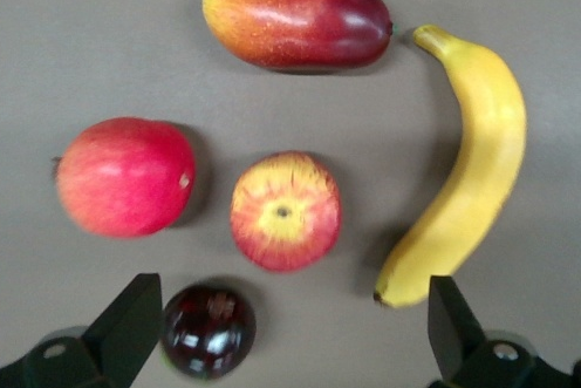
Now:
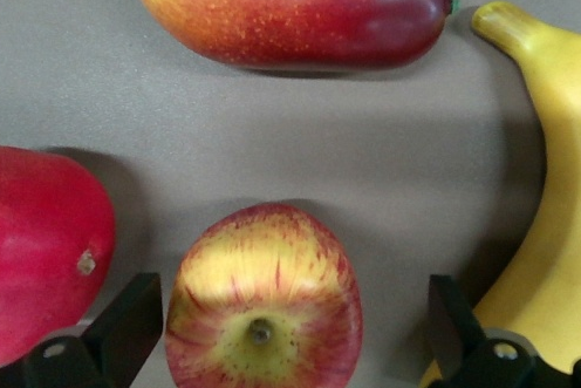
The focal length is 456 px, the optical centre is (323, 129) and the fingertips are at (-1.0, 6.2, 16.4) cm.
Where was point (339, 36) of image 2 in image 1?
[325, 50]
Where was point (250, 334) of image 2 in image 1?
[277, 213]
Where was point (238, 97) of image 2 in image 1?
[267, 88]
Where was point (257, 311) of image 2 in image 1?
[281, 199]
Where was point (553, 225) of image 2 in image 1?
[462, 162]
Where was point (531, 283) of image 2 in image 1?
[447, 196]
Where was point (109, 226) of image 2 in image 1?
[193, 164]
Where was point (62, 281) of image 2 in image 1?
[172, 189]
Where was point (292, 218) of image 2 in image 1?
[300, 155]
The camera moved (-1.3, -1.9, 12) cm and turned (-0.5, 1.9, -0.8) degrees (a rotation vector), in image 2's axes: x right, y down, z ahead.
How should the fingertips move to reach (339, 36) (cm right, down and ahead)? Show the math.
Match in image 1: (325, 50)
Lens distortion: small
Without the rotation = (325, 50) rotated by (0.5, -1.9, 0.8) degrees = (311, 46)
Disparity in x = 311 - 339 = -28 px
Pixels from centre = 311 - 323 = -12 px
Depth = (focal length * move right - pixels from centre * move ahead) / disparity = (456 * (-1.3) - (-12) * 12) / (-28) = (-592.8 - (-144)) / (-28) = -448.8 / (-28) = 16.0 cm
Right of the camera = (x - centre x) * depth / focal length = (339 - 323) * 16.0 / 456 = 0.6 cm
Down from the camera = (y - centre y) * depth / focal length = (36 - 129) * 16.0 / 456 = -3.3 cm
Offset = (right, down, depth) - fingertips = (0.6, -3.3, 16.0) - (-1.0, 6.2, 16.4) = (1.6, -9.5, -0.4) cm
Between the fingers? no
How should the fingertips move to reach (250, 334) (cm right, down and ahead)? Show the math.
Match in image 1: (277, 213)
Lens distortion: small
Without the rotation = (277, 213) rotated by (0.5, -1.9, 0.8) degrees = (261, 208)
Disparity in y = 208 - 334 = -126 px
Pixels from centre = 208 - 129 = 79 px
Depth = (focal length * move down - pixels from centre * move ahead) / disparity = (456 * (-1.9) - 79 * 12) / (-126) = (-866.4 - 948) / (-126) = -1814.4 / (-126) = 14.4 cm
Right of the camera = (x - centre x) * depth / focal length = (250 - 323) * 14.4 / 456 = -2.3 cm
Down from the camera = (y - centre y) * depth / focal length = (334 - 129) * 14.4 / 456 = 6.5 cm
Offset = (right, down, depth) - fingertips = (-2.3, 6.5, 14.4) - (-1.0, 6.2, 16.4) = (-1.3, 0.3, -2.0) cm
Between the fingers? yes
